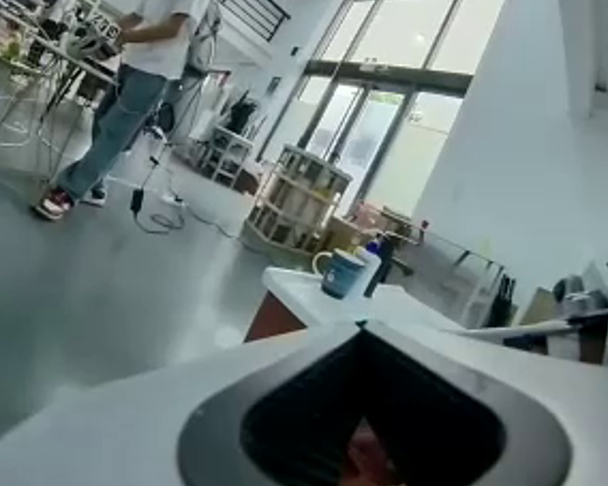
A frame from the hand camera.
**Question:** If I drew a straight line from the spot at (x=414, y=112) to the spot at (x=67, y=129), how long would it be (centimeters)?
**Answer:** 411.0 centimeters.

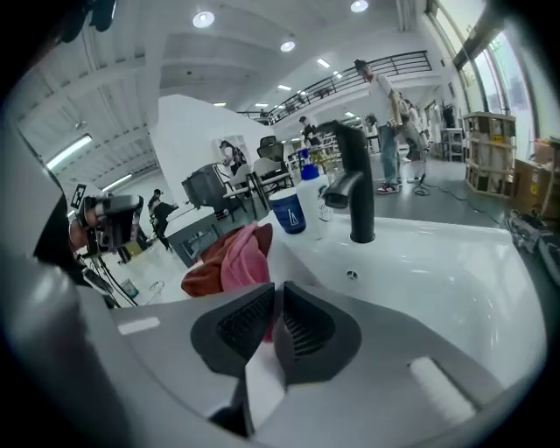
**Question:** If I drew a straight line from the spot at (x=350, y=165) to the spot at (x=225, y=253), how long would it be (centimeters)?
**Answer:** 27.6 centimeters.

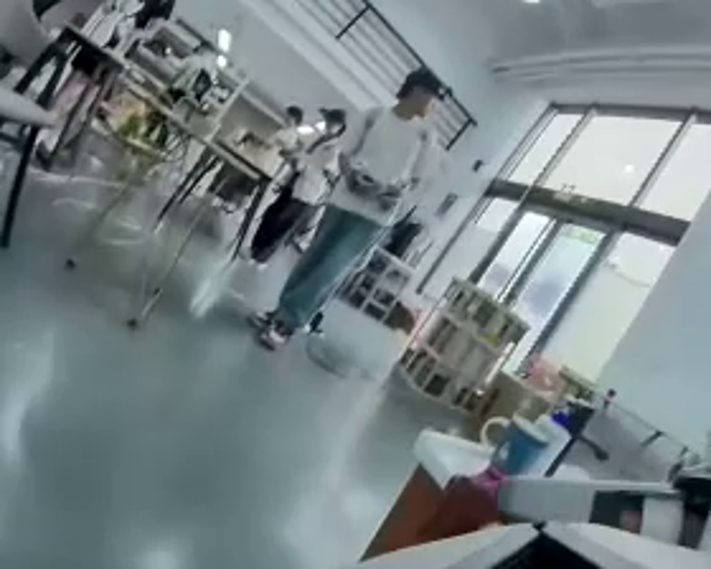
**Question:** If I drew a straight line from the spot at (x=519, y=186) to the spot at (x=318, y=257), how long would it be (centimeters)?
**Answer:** 429.1 centimeters.

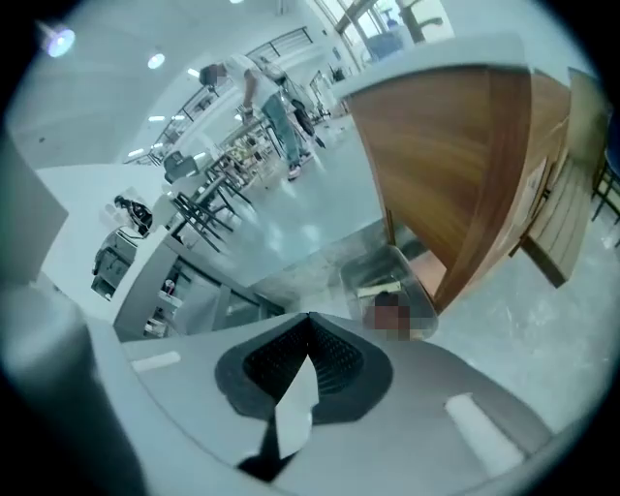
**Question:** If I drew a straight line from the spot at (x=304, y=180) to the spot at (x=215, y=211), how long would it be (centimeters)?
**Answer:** 172.0 centimeters.

